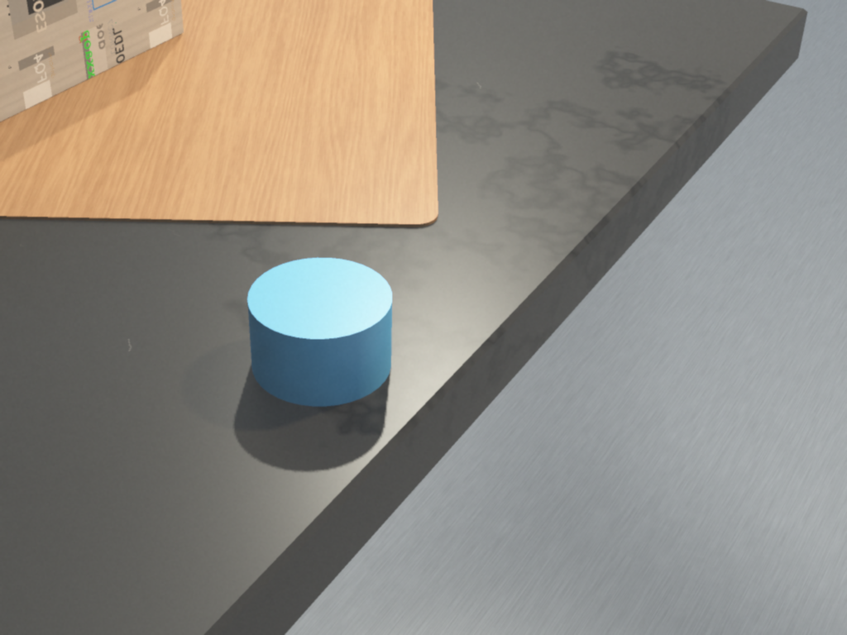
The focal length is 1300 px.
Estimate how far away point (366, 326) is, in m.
0.373
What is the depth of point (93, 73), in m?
0.558
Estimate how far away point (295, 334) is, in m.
0.369
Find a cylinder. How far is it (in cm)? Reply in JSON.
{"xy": [320, 331], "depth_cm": 37.1}
